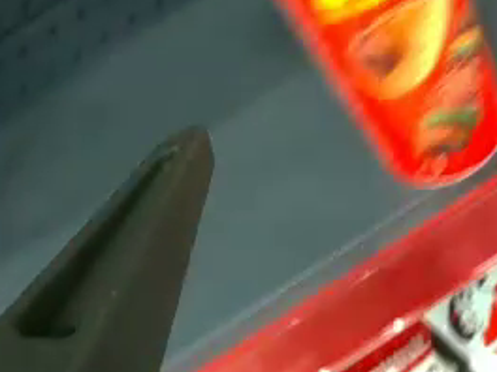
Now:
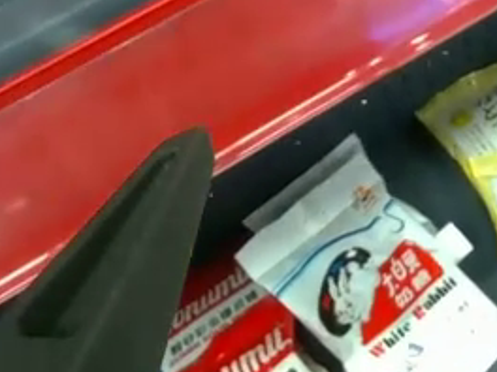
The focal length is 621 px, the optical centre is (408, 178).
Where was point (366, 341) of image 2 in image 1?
[487, 343]
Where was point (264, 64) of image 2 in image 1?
[483, 235]
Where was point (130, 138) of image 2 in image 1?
[422, 275]
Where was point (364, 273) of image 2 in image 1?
[482, 292]
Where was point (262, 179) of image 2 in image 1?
hidden
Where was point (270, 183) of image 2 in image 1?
hidden
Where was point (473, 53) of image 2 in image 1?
out of view
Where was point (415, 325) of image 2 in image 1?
out of view
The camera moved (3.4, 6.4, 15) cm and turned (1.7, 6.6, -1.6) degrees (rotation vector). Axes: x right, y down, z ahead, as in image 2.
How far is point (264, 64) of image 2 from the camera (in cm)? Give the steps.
Match in image 1: (483, 235)
Lens distortion: small
With the camera's turn undone = (483, 235) rotated by (-1.7, -6.6, 1.6) degrees = (409, 254)
Shift in y = 254 - 64 = 190 px
Pixels from centre = 254 - 178 = 76 px
Depth = (focal length × move down - pixels from centre × move ahead) / shift = (621 × 6.4 - 76 × 15) / 190 = (3974.4 - 1140) / 190 = 2834.4 / 190 = 14.9 cm
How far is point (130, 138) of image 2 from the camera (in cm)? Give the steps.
Match in image 1: (422, 275)
Lens distortion: small
With the camera's turn undone = (422, 275) rotated by (-1.7, -6.6, 1.6) degrees = (347, 294)
Shift in x = 347 - 130 = 217 px
Pixels from centre = 347 - 408 = -61 px
Depth = (focal length × move right - pixels from centre × move ahead) / shift = (621 × 3.4 - (-61) × 15) / 217 = (2111.4 - (-915)) / 217 = 3026.4 / 217 = 13.9 cm
